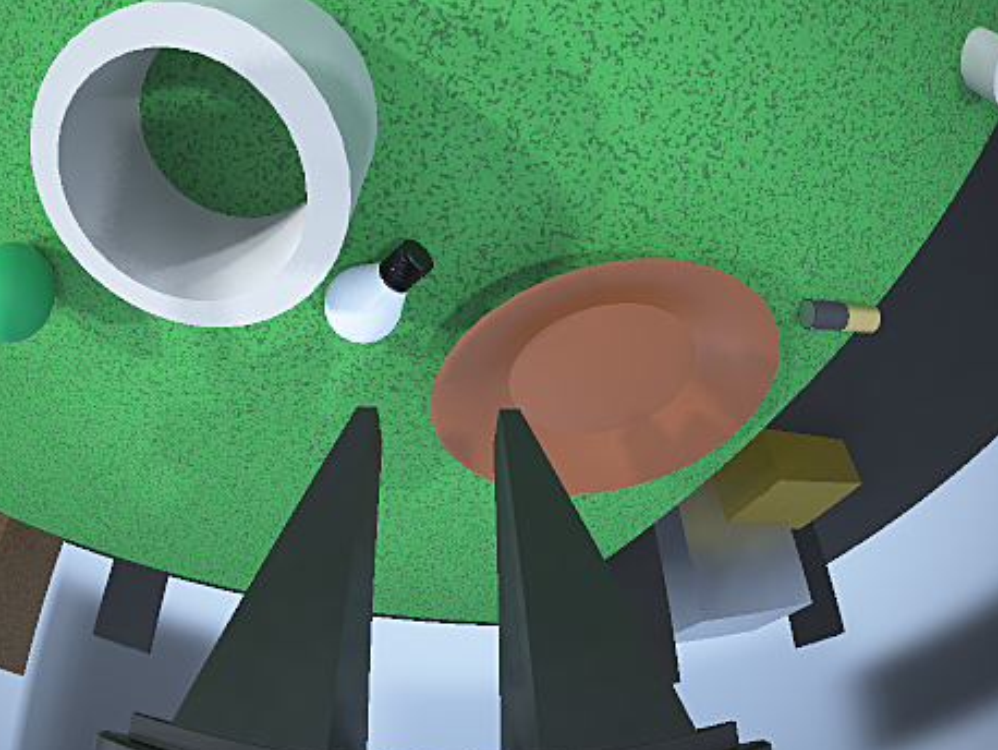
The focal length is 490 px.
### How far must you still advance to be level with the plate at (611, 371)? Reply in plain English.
The fingertips would come level with the plate at (611, 371) after a forward move of 76 millimeters.

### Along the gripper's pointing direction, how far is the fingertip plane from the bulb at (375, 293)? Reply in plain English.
The along-axis distance from the fingertips to the bulb at (375, 293) works out to 56 millimeters.

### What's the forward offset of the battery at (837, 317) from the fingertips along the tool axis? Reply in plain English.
The along-axis distance from the fingertips to the battery at (837, 317) works out to 64 millimeters.

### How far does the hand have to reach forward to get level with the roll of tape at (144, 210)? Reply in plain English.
Looking down the gripper's axis, the fingertips are behind the roll of tape at (144, 210) by 59 millimeters.

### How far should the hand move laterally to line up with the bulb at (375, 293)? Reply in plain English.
The lateral shift required before the jaws line up with the bulb at (375, 293) is 22 millimeters to the left.

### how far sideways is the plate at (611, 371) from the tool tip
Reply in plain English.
To be in line with the plate at (611, 371), the fingertips should slide 79 millimeters to the right.

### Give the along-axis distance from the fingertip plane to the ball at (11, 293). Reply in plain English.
Depth-wise, along the approach, the ball at (11, 293) lies in front of the fingers by 46 millimeters.

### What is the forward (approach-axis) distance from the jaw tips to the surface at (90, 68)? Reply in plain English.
The fingertips would come level with the surface at (90, 68) after a forward move of 29 millimeters.

